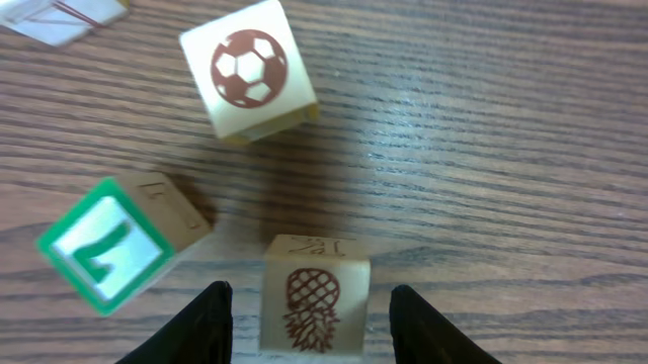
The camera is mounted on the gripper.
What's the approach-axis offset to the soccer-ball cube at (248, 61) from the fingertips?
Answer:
2.2 centimetres
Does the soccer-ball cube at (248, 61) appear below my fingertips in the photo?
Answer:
No
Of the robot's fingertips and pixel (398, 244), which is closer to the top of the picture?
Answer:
Pixel (398, 244)
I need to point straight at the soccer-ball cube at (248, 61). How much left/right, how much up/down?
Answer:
Left 2.0 centimetres, then up 6.4 centimetres
